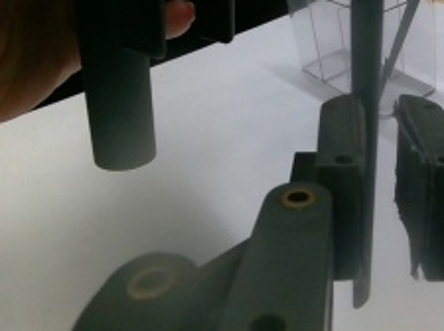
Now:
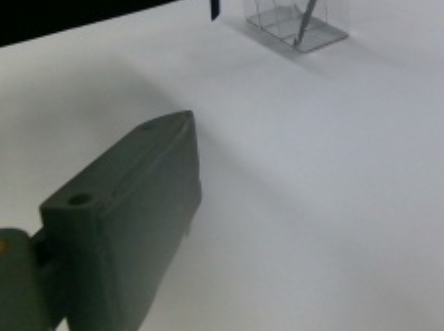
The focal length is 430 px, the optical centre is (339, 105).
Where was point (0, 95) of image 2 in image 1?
[27, 185]
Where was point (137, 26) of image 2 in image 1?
[176, 80]
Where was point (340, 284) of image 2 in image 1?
out of view
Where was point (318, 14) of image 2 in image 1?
[401, 69]
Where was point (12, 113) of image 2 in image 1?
[41, 213]
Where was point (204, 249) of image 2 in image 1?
out of view
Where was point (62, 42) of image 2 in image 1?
hidden
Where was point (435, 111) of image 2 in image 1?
out of view
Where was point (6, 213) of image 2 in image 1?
out of view
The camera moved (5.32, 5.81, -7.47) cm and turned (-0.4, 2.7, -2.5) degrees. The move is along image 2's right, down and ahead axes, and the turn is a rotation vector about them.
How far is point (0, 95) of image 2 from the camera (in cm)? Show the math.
Match in image 1: (27, 185)
Lens distortion: small
With the camera's turn undone = (27, 185) rotated by (0.4, -2.7, 2.5) degrees = (-8, 170)
Disparity in y = 170 - 95 = 75 px
Pixels from centre = 170 - 105 = 65 px
Depth = (focal length * move down - pixels from centre * move ahead) / disparity = (430 * 5.81 - 65 * (-7.47)) / 75 = (2498.3 - (-485.55)) / 75 = 2983.85 / 75 = 39.8 cm
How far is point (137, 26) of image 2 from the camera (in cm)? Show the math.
Match in image 1: (176, 80)
Lens distortion: small
With the camera's turn undone = (176, 80) rotated by (0.4, -2.7, 2.5) degrees = (154, 69)
Disparity in y = 69 - 26 = 43 px
Pixels from centre = 69 - 105 = -36 px
Depth = (focal length * move down - pixels from centre * move ahead) / disparity = (430 * 5.81 - (-36) * (-7.47)) / 43 = (2498.3 - 268.92) / 43 = 2229.38 / 43 = 51.8 cm
